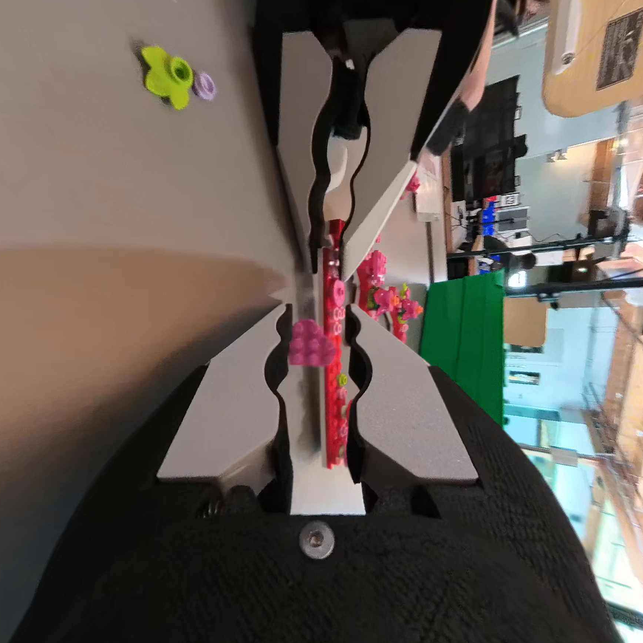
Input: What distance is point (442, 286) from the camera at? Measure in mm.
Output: approx. 462 millimeters
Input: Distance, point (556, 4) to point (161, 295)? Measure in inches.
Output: approx. 22.5 inches
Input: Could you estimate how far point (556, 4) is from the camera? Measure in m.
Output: approx. 0.375 meters
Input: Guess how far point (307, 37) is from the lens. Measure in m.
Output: approx. 0.127 meters
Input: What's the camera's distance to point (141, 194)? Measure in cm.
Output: approx. 9.4 centimeters
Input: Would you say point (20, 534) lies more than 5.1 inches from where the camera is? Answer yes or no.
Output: no
